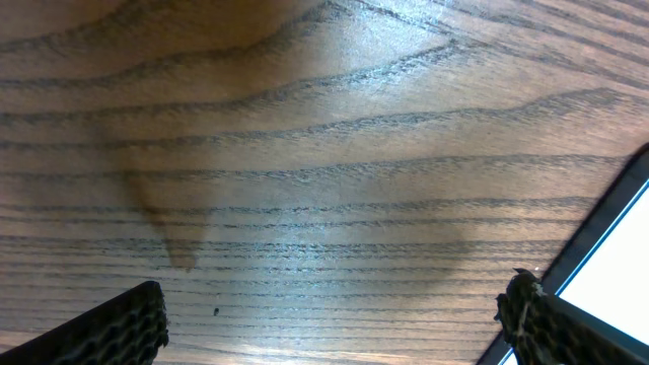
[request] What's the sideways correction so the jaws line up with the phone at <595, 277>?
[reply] Right 104mm
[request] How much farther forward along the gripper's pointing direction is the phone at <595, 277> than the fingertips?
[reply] Around 26mm
